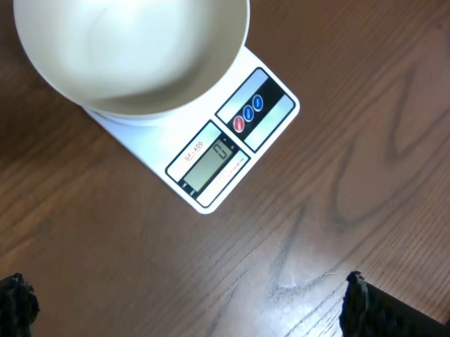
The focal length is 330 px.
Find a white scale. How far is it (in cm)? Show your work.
Pixel: (201, 146)
Edge pixels: (146, 164), (249, 50)
Apparent size = sqrt((249 - 146)^2 + (164 - 50)^2) = 154 px
True size ≈ 15.2 cm
Depth = focal length * true size / apparent size = 330 * 15.2 / 154 = 32.6 cm
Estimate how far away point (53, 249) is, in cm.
31.6
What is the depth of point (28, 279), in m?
0.31
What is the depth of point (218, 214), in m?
0.33
